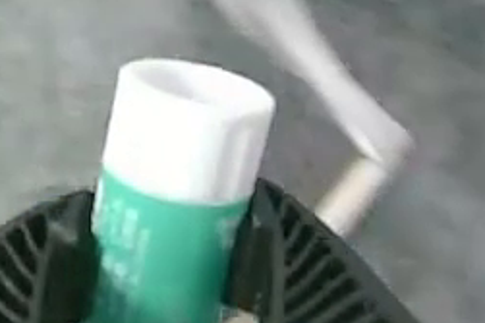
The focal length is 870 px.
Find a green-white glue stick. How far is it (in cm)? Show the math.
Position in the image: (149, 283)
Endpoints: (94, 293), (219, 318)
Span in pixels = sqrt((219 - 94)^2 + (318 - 293)^2) = 127 px
True span ≈ 1.8 cm
Depth = focal length * true span / span in pixels = 870 * 1.8 / 127 = 12.3 cm
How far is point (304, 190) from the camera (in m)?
0.29
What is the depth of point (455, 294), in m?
0.27
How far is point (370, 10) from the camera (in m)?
0.33
